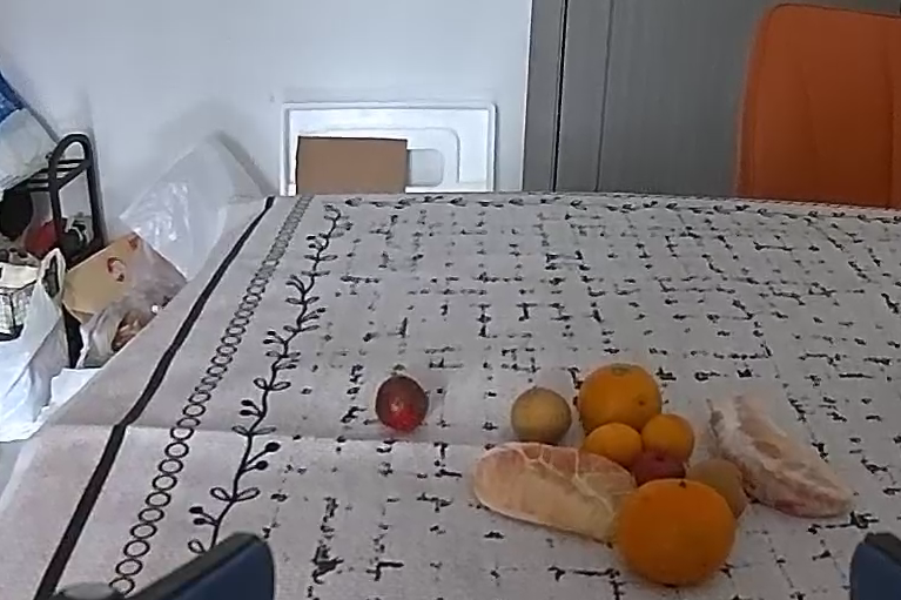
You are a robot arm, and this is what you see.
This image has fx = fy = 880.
Input: If a scanner swept across the photo starting from its right edge, which would it reach first, the small orange at (677, 526) or the dark red fruit at (402, 399)?
[A] the dark red fruit
[B] the small orange
Output: B
Input: Is the small orange at (677, 526) closer to the image's left edge than to its right edge?
[A] no
[B] yes
Output: A
Input: In a y-up frame laid over the photo, is the y component of the offset vector from the small orange at (677, 526) toward the dark red fruit at (402, 399) positive or negative?
[A] positive
[B] negative
Output: A
Input: On a mirror-reversed display of this view, which side of the yellow-green fruit at (539, 416) would the dark red fruit at (402, 399) show up on, right or left?
[A] right
[B] left
Output: A
